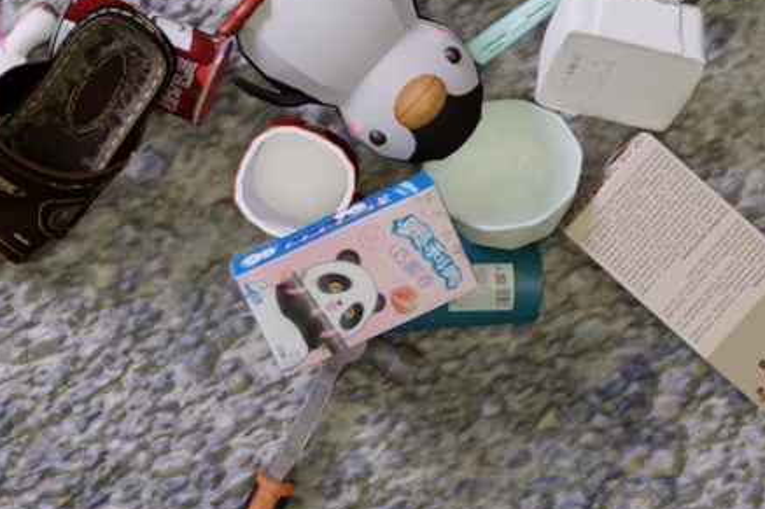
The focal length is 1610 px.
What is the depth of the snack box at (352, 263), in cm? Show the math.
Edges: (256, 325), (457, 233)
Real span: about 15.4 cm
Span in pixels = sqrt((457 - 256)^2 + (325 - 233)^2) = 221 px
Distance from the camera = focal length * real span / span in pixels = 1610 * 15.4 / 221 = 112.2 cm
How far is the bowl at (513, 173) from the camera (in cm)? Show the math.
Edges: (422, 169), (582, 169)
Real span: about 11.7 cm
Span in pixels = 582 - 422 = 160 px
Distance from the camera = focal length * real span / span in pixels = 1610 * 11.7 / 160 = 117.7 cm
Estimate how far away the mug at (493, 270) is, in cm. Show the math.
Edges: (396, 327), (540, 316)
Real span: about 10.7 cm
Span in pixels = sqrt((540 - 396)^2 + (327 - 316)^2) = 144 px
Distance from the camera = focal length * real span / span in pixels = 1610 * 10.7 / 144 = 119.6 cm
